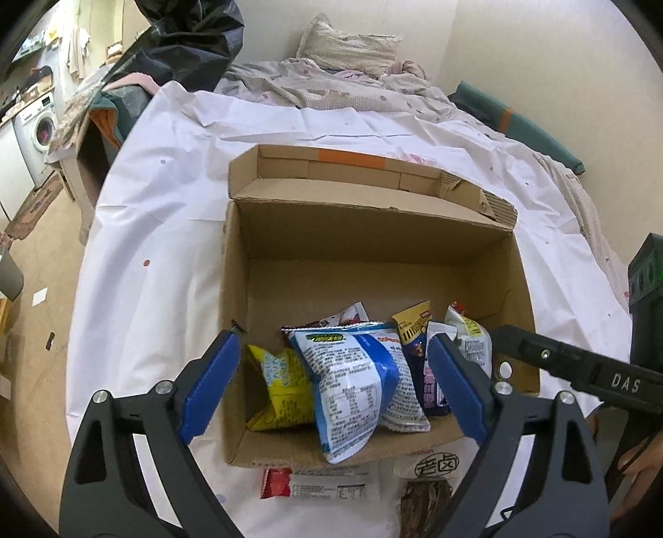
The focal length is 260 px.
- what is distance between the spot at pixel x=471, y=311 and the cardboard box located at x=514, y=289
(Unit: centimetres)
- 7.6 centimetres
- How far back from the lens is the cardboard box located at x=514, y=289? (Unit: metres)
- 0.225 metres
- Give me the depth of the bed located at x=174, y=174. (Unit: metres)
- 0.335 metres
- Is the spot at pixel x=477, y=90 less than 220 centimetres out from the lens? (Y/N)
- Y
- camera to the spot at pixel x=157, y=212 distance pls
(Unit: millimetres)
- 300 millimetres
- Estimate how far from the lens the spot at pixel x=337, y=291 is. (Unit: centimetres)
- 26.9 centimetres
